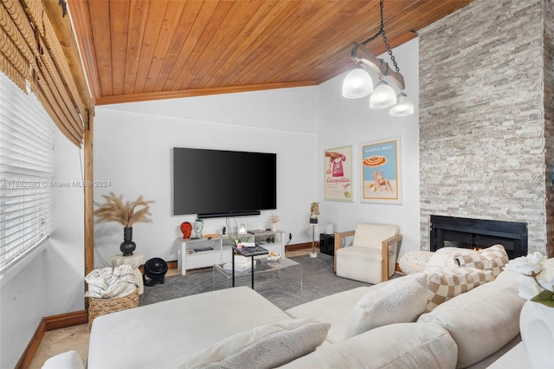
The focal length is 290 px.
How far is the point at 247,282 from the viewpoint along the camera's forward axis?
3707mm

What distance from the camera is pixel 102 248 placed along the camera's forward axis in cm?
391

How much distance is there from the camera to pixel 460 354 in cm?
100

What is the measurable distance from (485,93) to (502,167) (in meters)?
0.83

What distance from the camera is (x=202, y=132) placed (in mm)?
4590

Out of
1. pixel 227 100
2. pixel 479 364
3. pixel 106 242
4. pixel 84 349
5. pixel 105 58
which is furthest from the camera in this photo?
pixel 227 100

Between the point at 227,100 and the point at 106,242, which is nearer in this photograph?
the point at 106,242

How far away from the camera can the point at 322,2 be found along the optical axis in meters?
2.59

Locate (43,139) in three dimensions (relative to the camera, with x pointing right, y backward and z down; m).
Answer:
(-1.94, -2.37, -0.37)

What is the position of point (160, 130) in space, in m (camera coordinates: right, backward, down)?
(-1.74, -4.28, -0.81)

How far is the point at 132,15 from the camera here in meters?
2.06

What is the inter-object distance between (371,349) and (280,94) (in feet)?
16.3

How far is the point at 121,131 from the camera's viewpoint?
4.02 meters

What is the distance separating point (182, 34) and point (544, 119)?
3447mm

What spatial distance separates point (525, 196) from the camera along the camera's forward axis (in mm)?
2812

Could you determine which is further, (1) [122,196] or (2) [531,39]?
(1) [122,196]

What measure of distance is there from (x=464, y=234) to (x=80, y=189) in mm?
4145

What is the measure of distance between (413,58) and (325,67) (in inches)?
55.0

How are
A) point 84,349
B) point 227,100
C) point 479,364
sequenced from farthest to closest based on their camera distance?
point 227,100 → point 84,349 → point 479,364

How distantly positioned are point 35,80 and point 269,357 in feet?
5.10

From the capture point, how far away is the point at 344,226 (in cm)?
502

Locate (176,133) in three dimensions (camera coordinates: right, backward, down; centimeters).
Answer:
(-155, -439, -78)

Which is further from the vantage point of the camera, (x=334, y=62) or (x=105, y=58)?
(x=334, y=62)
